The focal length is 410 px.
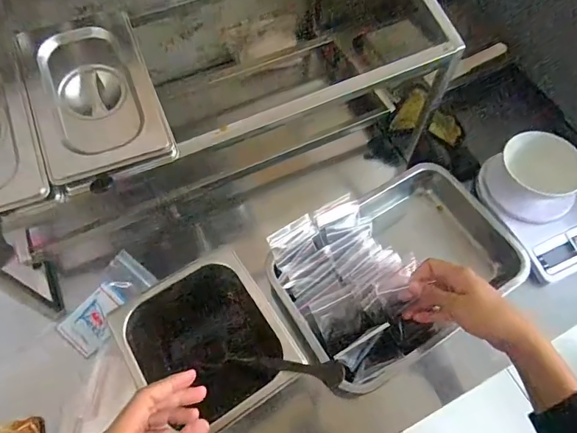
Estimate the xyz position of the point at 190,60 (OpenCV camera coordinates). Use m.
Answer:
(-0.166, -0.265, 0.706)

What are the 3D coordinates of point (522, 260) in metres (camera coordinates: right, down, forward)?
(0.314, 0.059, 0.556)

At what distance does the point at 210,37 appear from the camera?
704 mm

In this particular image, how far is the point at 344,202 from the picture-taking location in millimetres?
574

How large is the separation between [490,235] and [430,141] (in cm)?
16.0

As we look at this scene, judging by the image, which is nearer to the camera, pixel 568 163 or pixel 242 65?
pixel 568 163

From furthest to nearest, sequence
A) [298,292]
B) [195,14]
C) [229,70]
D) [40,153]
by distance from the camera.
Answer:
[229,70] > [195,14] > [298,292] > [40,153]

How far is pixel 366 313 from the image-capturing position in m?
0.49

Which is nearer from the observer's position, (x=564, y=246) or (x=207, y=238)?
(x=564, y=246)

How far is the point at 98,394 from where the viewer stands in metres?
0.50

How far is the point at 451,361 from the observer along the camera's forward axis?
2.066 feet

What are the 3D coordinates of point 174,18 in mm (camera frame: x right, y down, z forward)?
(-182, -316, 664)

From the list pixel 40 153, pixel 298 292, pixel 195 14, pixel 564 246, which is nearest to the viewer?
pixel 40 153

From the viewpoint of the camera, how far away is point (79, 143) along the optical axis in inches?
15.32

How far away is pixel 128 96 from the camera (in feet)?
1.35

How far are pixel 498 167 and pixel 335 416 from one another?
443 millimetres

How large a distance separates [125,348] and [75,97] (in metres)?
0.26

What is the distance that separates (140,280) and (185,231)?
206 mm

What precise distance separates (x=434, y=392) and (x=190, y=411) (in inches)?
16.78

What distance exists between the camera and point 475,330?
16.57 inches

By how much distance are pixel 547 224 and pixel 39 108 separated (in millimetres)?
649

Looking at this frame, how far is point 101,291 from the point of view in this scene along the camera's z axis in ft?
1.80

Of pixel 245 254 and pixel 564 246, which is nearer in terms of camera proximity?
pixel 564 246
